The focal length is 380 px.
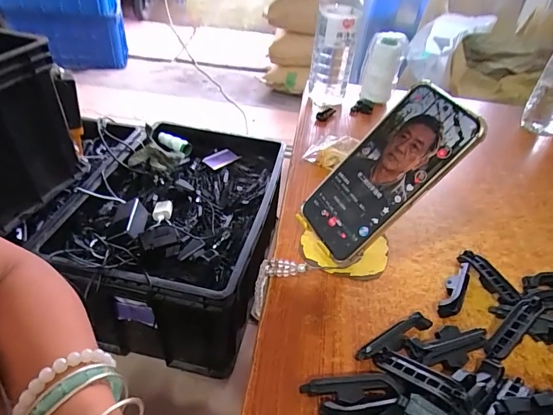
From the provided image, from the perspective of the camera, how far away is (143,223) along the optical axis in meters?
0.898

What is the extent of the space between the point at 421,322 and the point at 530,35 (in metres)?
1.160

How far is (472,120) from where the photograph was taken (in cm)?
31.3

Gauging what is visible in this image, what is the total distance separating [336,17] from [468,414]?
0.567 m

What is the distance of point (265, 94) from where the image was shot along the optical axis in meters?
2.201

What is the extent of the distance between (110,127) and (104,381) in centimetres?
102.0

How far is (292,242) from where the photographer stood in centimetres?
41.1

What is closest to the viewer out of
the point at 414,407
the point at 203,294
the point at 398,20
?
the point at 414,407

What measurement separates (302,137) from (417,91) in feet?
0.812

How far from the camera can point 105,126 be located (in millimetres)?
1123

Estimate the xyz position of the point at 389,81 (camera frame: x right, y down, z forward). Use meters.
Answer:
(0.210, -0.233, 0.712)

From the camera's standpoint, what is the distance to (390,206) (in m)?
0.333

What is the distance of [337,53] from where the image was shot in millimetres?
616

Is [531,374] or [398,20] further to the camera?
[398,20]

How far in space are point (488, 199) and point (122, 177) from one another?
2.800ft

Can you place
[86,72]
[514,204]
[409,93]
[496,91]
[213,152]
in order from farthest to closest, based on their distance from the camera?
[86,72] > [213,152] > [496,91] > [514,204] > [409,93]

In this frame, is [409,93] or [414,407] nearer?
[414,407]

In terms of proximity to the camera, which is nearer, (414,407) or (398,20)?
(414,407)

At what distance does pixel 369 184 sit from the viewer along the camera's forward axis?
35.2 centimetres

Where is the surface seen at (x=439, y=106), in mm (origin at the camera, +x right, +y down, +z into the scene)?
(140, -86, 330)

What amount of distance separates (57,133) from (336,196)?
726 millimetres

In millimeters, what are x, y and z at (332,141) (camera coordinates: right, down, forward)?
(82, -96, 558)

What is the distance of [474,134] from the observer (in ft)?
1.008
